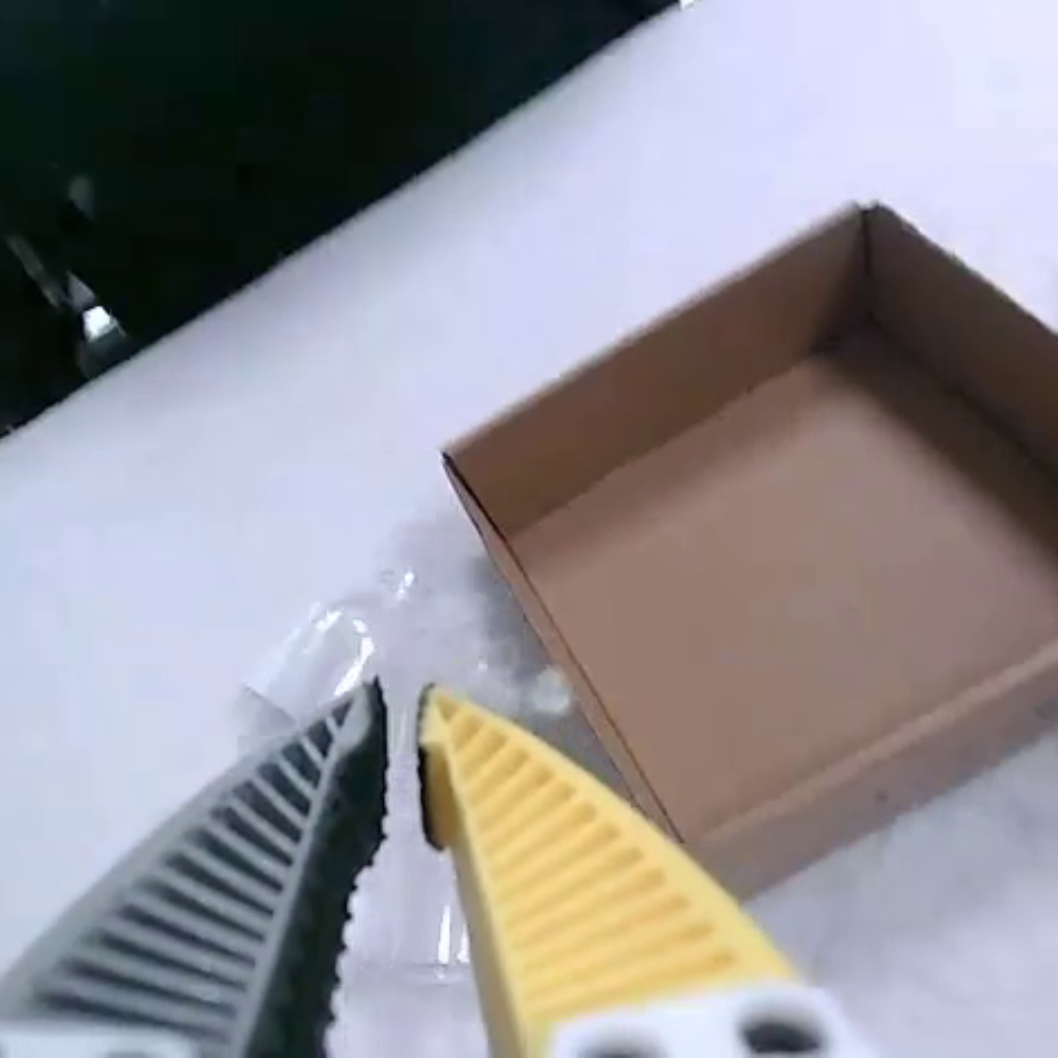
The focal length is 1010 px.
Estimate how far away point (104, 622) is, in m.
0.41
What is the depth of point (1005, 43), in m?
0.42
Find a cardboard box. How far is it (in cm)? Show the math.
Position in the image: (826, 537)
Edges: (713, 292), (991, 761)
Span in pixels = √((991 - 713)² + (761 - 292)²) = 545 px
Actual span ≈ 15.9 cm
Distance from the camera = focal length × actual span / span in pixels = 1010 × 15.9 / 545 = 29.5 cm
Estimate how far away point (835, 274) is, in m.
0.33
